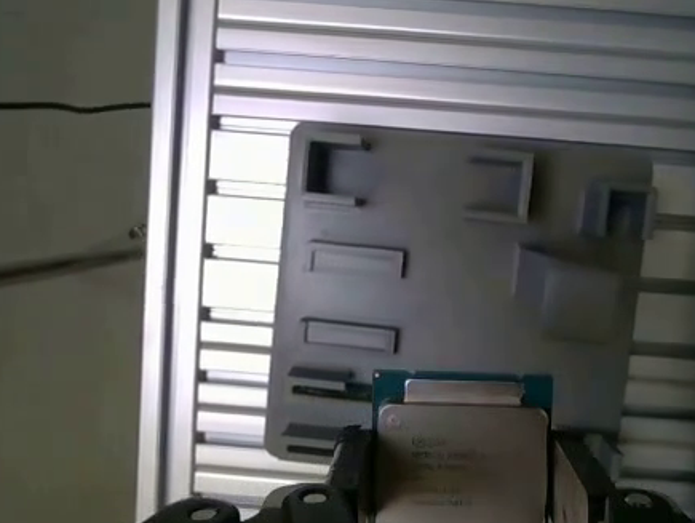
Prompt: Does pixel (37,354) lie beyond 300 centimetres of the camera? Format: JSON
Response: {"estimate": false}

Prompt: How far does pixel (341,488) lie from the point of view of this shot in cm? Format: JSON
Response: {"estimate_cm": 12.5}

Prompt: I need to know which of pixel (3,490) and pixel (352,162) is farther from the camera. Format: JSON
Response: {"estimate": "pixel (3,490)"}

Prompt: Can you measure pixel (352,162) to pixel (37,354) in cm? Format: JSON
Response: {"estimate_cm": 113.6}

